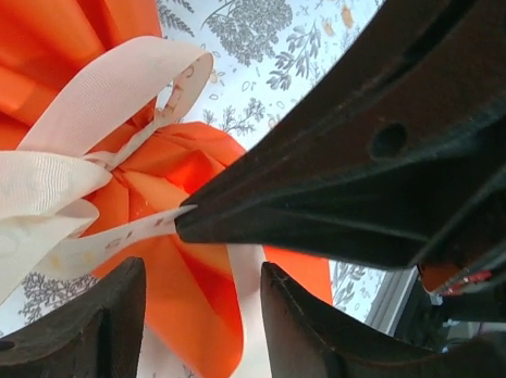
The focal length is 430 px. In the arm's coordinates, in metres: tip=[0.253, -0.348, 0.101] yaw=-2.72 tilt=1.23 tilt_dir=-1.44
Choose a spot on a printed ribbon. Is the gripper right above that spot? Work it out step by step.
Printed ribbon: at (12, 208)
Spot straight below the gripper: (155, 276)
Error right in the image ≈ -0.061 m
Error up in the image ≈ 0.014 m
Image right, in the arm's axes = (cos(yaw), sin(yaw)) = (cos(-2.72), sin(-2.72)) = (-0.912, -0.409)
Image up, in the arm's axes = (-sin(yaw), cos(yaw)) = (0.409, -0.912)
Move = error right * image right + error up * image up = -0.061 * (-0.912, -0.409) + 0.014 * (0.409, -0.912) = (0.061, 0.012) m
New position = tip + move = (0.253, -0.348) + (0.061, 0.012) = (0.314, -0.336) m
Distance to move = sqrt(0.061^2 + 0.012^2) = 0.062 m
Lined up (within 0.02 m)? 0.062 >= 0.02, so no
